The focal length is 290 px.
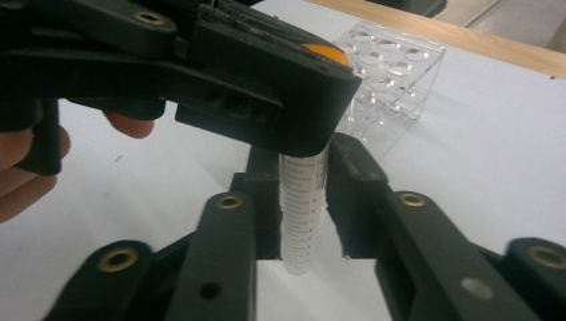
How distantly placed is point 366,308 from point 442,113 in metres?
0.198

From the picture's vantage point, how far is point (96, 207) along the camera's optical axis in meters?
0.233

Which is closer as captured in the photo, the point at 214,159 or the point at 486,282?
the point at 486,282

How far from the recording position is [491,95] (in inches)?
11.31

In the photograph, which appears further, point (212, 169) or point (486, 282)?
point (212, 169)

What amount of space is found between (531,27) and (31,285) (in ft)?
7.990

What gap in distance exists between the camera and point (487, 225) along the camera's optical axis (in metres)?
0.201

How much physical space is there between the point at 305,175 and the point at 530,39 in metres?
2.207

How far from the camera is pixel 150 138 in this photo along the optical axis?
0.282 metres

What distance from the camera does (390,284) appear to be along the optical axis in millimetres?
75

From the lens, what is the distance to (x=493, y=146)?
24.6 centimetres

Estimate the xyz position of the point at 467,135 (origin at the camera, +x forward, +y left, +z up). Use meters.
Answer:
(0.256, -0.165, 0.023)

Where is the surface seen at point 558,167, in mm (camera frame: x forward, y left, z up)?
(227, -218, -5)

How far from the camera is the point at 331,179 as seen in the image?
96 mm

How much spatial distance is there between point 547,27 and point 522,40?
237 mm

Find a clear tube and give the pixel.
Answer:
[303, 206]

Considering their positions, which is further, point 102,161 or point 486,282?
point 102,161

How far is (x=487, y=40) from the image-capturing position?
0.392 meters
